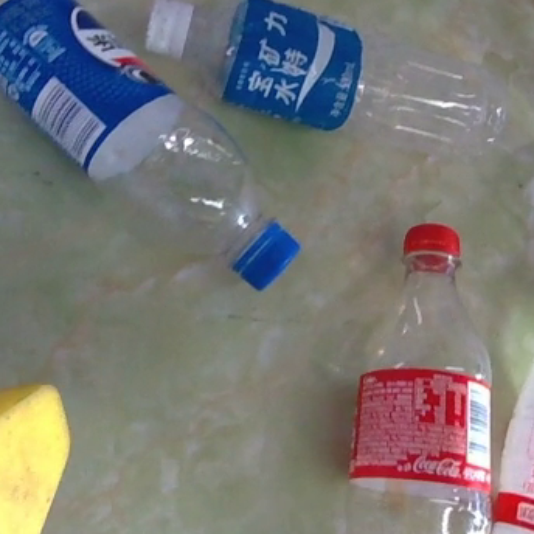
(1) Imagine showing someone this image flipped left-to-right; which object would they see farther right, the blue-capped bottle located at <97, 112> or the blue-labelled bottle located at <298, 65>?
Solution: the blue-capped bottle
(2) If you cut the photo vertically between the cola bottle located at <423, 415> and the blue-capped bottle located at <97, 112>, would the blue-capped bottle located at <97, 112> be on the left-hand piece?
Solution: yes
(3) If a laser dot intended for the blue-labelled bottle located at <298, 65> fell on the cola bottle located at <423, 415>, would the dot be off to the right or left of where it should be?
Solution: right
